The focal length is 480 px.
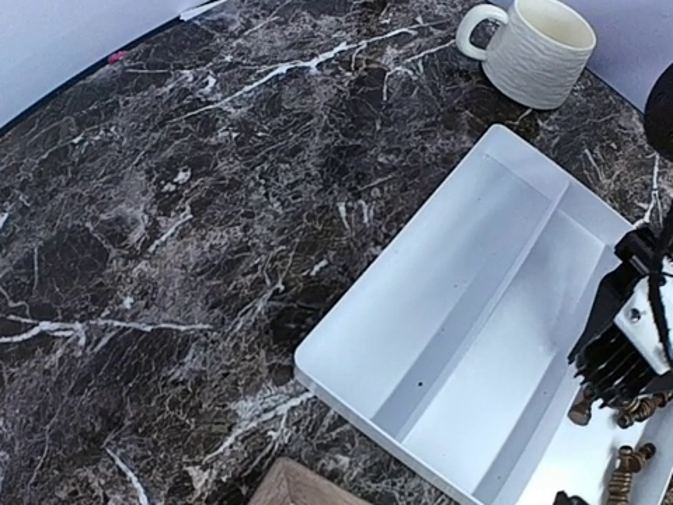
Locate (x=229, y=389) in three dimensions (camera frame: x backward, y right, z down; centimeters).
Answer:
(-29.2, -6.9, 8.6)

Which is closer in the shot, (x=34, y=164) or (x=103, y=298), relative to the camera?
(x=103, y=298)

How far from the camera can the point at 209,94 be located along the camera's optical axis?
1.332 ft

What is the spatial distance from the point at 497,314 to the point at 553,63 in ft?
0.820

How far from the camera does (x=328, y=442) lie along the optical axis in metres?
0.284

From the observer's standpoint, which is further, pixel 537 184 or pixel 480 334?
pixel 537 184

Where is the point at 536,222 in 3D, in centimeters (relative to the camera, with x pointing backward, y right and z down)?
(-37.9, 16.7, -2.6)

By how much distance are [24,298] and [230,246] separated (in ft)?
0.529

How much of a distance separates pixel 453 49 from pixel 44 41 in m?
0.418

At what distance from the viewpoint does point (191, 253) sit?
0.334 m

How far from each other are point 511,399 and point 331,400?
0.126 m

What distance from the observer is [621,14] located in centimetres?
48.8

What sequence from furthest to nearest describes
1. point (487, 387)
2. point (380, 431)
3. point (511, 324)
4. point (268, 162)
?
point (268, 162) → point (511, 324) → point (487, 387) → point (380, 431)

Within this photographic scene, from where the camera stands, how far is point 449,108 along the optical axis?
1.423ft

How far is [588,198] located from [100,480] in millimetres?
425

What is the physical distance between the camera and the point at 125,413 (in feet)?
0.905

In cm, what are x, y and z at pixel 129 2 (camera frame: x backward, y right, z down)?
(-41.9, -21.4, -25.7)

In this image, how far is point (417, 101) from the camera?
432 millimetres

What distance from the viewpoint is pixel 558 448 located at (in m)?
0.291

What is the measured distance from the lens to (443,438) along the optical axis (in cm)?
28.9

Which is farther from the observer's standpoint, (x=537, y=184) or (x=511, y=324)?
(x=537, y=184)

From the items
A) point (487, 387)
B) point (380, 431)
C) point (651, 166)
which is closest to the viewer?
point (380, 431)
